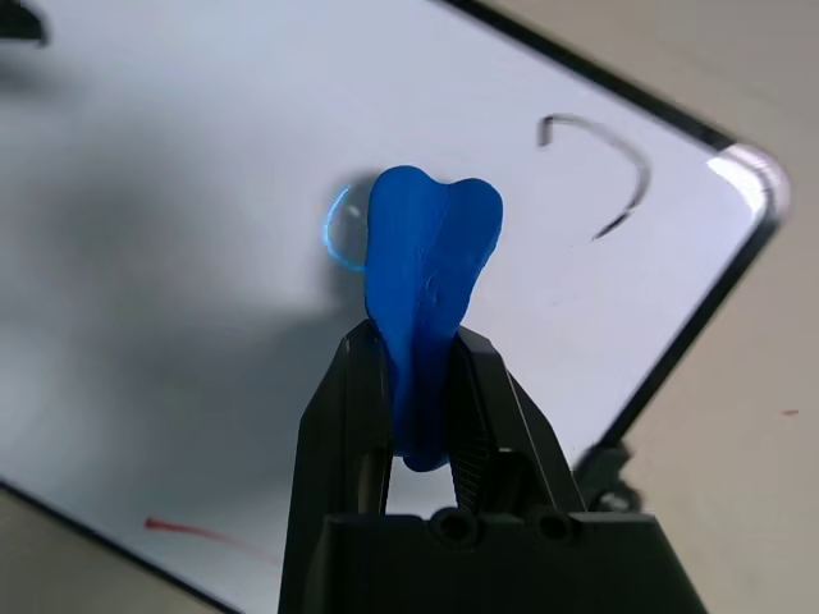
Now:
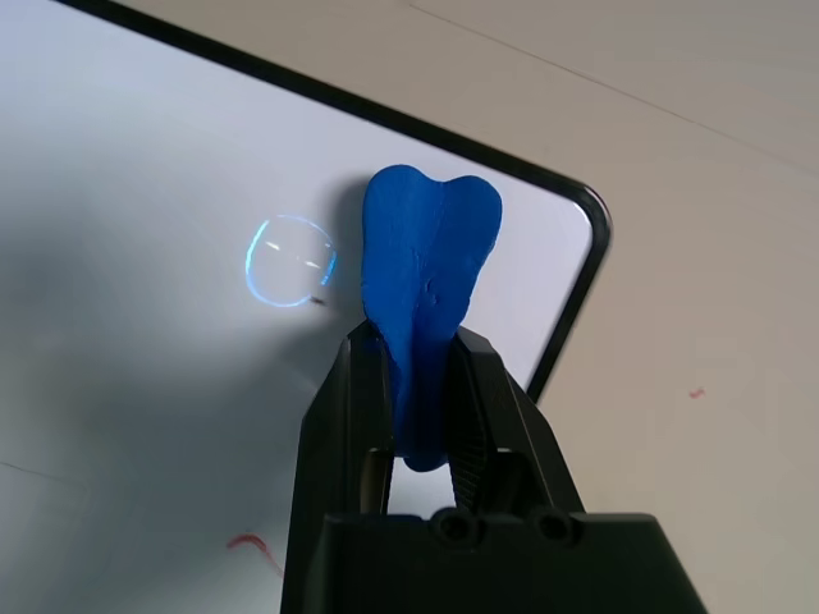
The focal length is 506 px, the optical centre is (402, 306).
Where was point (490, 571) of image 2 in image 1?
on the gripper
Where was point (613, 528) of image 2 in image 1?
on the gripper
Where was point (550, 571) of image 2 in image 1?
on the gripper
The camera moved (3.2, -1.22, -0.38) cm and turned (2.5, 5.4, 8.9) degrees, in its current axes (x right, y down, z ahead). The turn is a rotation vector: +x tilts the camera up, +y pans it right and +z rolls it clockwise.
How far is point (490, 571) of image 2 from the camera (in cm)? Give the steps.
In image 1: it moves with the camera, so can't triangulate
Depth by eye ≈ 6.0 cm
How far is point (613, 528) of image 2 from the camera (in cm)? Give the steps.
In image 1: it moves with the camera, so can't triangulate
Depth by eye ≈ 6.5 cm
